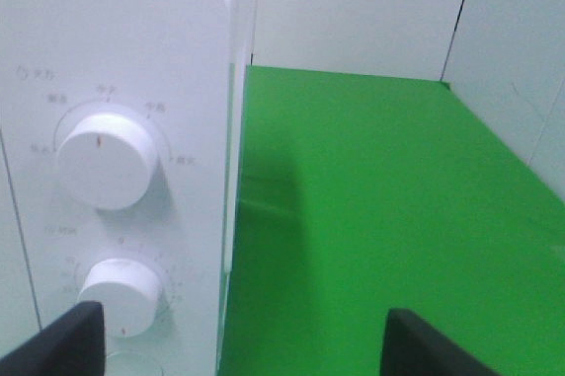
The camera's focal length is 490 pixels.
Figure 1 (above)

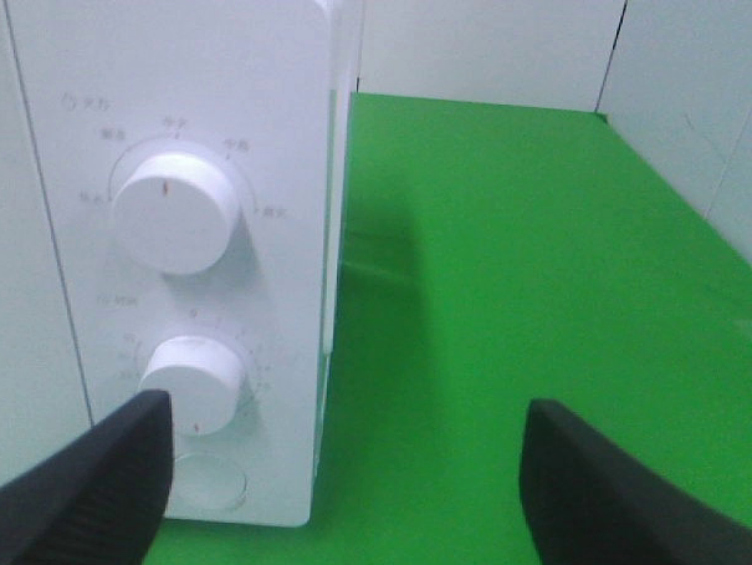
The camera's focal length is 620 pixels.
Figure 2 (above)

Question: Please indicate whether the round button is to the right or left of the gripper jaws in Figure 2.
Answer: left

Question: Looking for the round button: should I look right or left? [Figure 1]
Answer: left

